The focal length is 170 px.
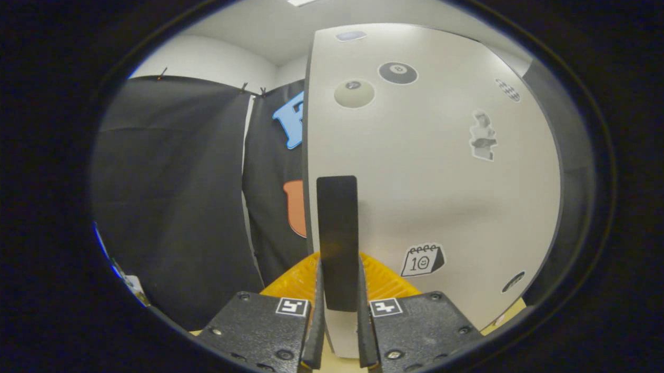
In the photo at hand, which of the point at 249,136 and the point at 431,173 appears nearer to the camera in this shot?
the point at 431,173

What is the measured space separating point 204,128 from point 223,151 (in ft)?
0.762

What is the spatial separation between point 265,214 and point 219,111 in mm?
885

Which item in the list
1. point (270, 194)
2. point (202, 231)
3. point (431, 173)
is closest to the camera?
point (431, 173)

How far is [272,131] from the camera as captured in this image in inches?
41.33

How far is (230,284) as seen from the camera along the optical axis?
29.41 inches

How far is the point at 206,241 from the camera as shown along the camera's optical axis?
72.1cm

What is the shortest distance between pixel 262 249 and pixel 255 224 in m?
0.197

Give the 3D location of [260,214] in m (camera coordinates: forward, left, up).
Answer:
(1.020, 0.466, -0.206)

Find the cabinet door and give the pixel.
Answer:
(434,170)

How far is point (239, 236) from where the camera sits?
0.937 metres

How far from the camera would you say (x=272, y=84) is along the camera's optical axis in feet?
5.416

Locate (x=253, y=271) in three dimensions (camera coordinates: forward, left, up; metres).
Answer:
(0.946, 0.560, -0.674)

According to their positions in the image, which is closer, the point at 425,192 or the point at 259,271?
the point at 425,192

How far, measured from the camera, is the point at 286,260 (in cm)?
93.4

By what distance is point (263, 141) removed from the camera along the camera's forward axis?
3.533ft

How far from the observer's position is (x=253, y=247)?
1.034m

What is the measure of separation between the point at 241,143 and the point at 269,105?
0.391 metres
